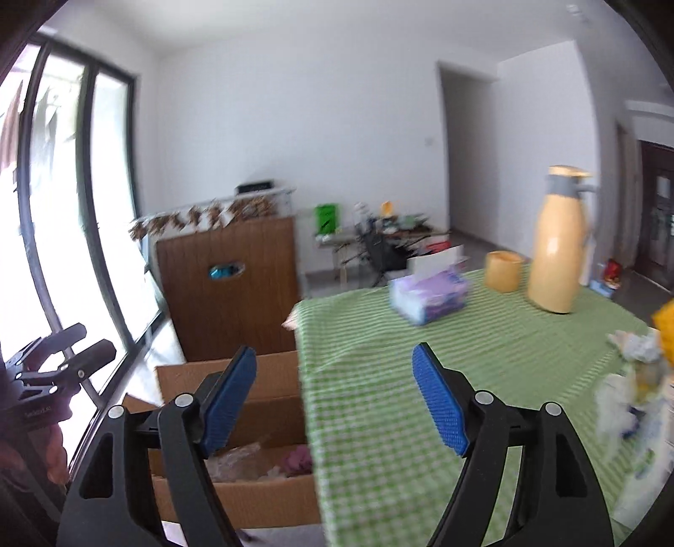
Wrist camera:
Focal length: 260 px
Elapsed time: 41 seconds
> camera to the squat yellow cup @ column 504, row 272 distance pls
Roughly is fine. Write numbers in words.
Fifty-two centimetres
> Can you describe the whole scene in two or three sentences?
A table with a green checked cloth holds a tall cream jug, a squat yellow cup and a purple tissue pack, with a black gripper in the foreground. An open cardboard box sits beside the table, and tall dark-framed glass doors let in light on the left. Behind them are a brown wooden panel, a cluttered second table and plain white walls.
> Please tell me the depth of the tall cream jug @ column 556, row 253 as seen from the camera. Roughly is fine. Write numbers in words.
Thirty-nine centimetres
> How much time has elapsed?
41 seconds
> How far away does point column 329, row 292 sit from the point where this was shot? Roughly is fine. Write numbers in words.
Two hundred thirty-five centimetres
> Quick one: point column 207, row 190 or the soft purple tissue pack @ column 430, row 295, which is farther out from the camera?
Point column 207, row 190
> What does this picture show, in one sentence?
A gripper with two blue-padded fingers is held in front of a table in a bright, white-walled room.
